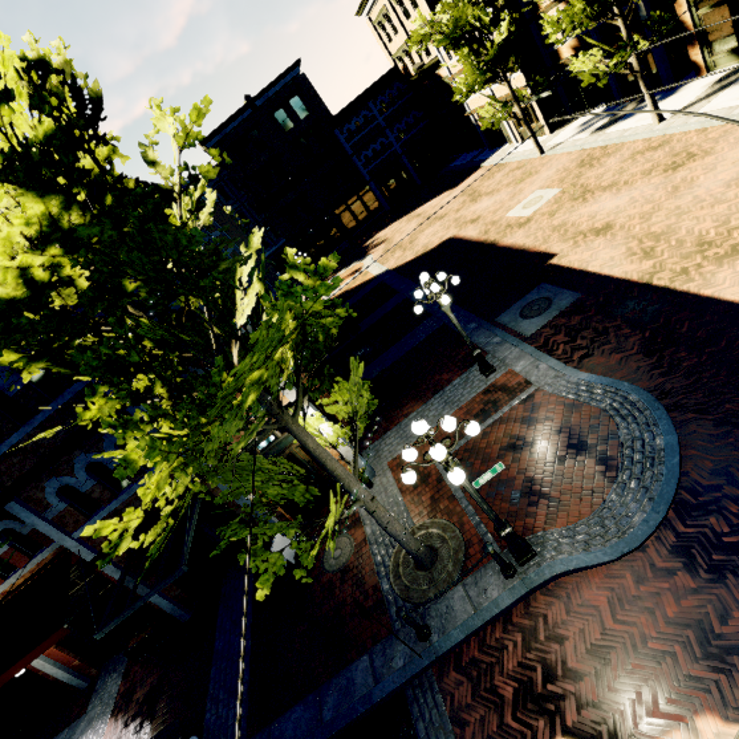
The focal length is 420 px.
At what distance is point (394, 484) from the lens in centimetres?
1154

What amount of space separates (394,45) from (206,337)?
40544 millimetres

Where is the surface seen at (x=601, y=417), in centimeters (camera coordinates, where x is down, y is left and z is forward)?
(101, -499, 930)

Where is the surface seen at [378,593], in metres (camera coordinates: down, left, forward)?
(4.82, -0.19, 9.34)

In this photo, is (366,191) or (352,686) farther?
(366,191)

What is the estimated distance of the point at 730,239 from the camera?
35.6 feet

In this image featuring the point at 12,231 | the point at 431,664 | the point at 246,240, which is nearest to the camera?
the point at 12,231

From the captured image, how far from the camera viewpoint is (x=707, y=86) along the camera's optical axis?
58.5 feet

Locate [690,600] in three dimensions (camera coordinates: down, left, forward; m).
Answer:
(3.25, -4.53, 6.22)

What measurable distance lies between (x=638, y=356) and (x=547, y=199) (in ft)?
41.6

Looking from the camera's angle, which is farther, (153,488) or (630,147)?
(630,147)

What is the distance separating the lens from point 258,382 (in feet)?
18.7

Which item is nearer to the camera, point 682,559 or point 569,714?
point 569,714

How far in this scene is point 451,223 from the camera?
26158mm

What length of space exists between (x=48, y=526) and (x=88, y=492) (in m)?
1.26

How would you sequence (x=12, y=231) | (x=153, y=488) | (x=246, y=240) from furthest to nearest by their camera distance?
(x=246, y=240), (x=153, y=488), (x=12, y=231)

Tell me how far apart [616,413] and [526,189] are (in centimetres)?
1744

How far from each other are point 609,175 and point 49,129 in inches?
777

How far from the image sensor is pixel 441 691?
7.30 m

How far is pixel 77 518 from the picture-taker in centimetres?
1104

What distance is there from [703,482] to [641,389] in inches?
95.4

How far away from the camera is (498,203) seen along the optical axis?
77.5 ft

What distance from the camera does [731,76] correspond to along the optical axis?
56.4 ft
